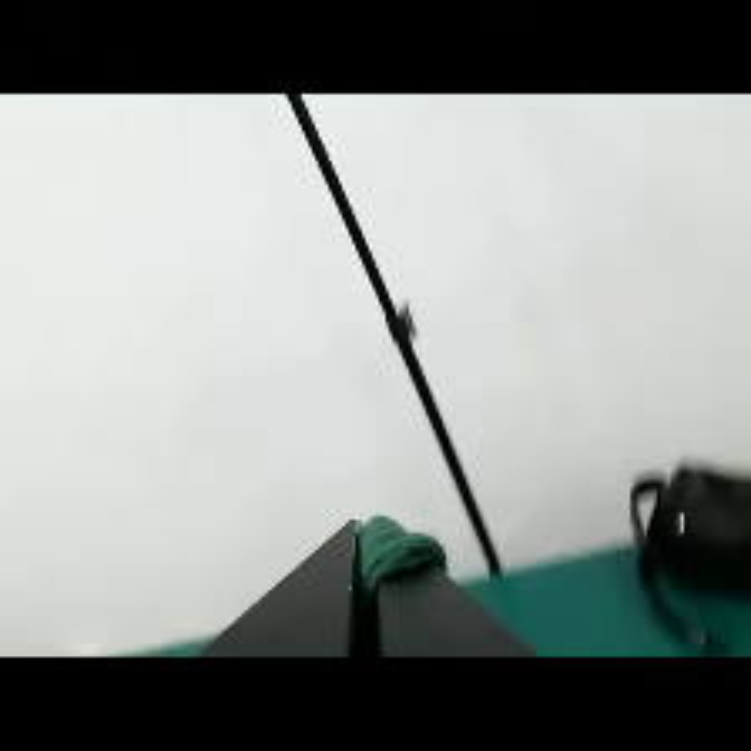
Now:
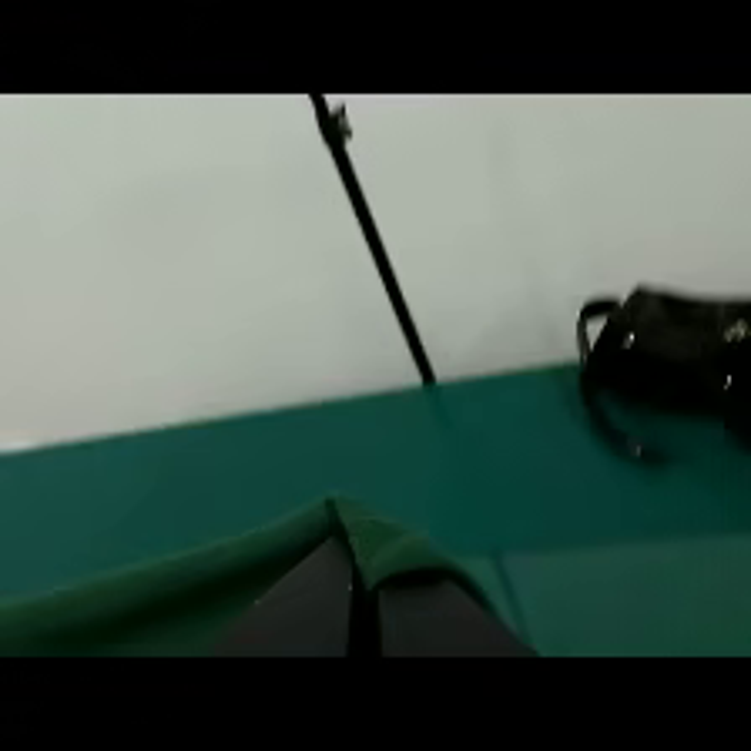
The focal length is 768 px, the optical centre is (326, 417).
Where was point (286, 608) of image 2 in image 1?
on the gripper
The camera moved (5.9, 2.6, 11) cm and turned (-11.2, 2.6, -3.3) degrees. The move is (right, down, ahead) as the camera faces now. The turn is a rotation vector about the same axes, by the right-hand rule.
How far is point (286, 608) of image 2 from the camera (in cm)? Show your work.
Same point in image 1: it moves with the camera, so can't triangulate
Depth by eye ≈ 14.5 cm
